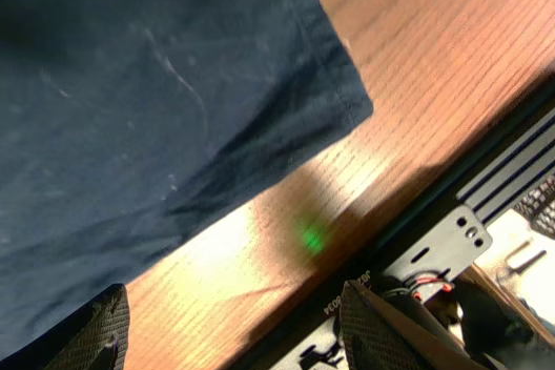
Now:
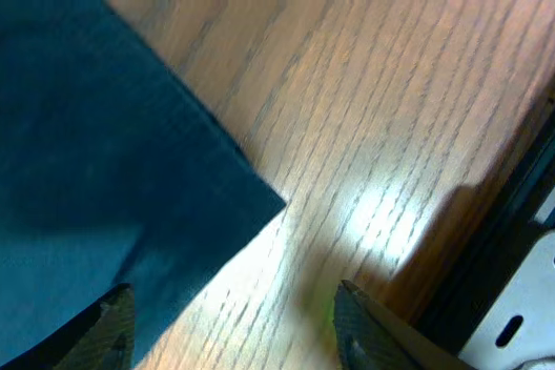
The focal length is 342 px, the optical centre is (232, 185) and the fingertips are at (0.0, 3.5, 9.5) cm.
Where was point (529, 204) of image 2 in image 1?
[456, 185]
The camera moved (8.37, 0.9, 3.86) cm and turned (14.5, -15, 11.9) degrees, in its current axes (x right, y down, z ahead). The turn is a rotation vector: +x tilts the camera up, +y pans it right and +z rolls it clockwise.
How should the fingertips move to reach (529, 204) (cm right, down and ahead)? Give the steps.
Same point in image 1: (456, 185)
Lens distortion: small
With the camera's turn undone = (456, 185) rotated by (-14.5, 15, -11.9) degrees = (624, 214)
Shift in x = 624 - 529 = 95 px
Pixels from centre = 624 - 232 = 392 px
Depth = (focal length * move right - pixels from centre * move ahead) / shift = (342 * 8.37 - 392 * 3.86) / 95 = (2862.54 - 1513.12) / 95 = 1349.42 / 95 = 14.2 cm
Right of the camera ≈ 12.5 cm
Down from the camera ≈ 0.8 cm
From the fingertips = (right, down, depth) - fingertips = (12.5, 0.8, 14.2) - (0.0, 3.5, 9.5) = (12.5, -2.7, 4.7) cm
Between the fingers? no
